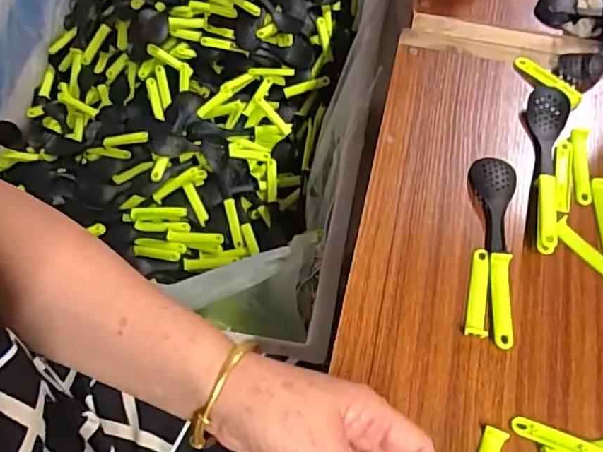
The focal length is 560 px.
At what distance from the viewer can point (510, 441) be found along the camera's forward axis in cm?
37.6

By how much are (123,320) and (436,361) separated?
222 millimetres

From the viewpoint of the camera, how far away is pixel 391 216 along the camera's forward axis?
1.537ft

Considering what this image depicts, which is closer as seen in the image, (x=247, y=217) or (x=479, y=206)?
(x=479, y=206)

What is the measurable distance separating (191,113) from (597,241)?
0.649 metres

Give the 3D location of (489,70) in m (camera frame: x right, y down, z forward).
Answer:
(0.193, -0.158, 0.553)

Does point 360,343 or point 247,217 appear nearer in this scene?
point 360,343

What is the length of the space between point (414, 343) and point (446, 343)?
2.5cm

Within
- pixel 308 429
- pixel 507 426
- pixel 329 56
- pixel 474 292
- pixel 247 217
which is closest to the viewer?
pixel 308 429

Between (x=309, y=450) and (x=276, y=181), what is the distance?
626mm

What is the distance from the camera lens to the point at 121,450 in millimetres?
456

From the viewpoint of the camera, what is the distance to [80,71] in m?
1.017

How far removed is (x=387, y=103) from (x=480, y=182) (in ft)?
0.391

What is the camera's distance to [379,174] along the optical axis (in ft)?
1.613

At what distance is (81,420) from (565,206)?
432 mm

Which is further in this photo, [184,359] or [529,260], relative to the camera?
[529,260]

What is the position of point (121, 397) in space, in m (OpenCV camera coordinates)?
(-0.143, 0.140, 0.469)

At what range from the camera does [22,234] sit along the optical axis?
35.1 centimetres

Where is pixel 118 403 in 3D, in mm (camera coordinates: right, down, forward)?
(-146, 145, 469)

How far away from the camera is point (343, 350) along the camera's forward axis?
1.367 feet

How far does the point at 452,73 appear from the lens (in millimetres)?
547

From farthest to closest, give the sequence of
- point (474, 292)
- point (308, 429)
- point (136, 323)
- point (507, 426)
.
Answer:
point (474, 292)
point (507, 426)
point (136, 323)
point (308, 429)

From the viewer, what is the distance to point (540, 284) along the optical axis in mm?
434
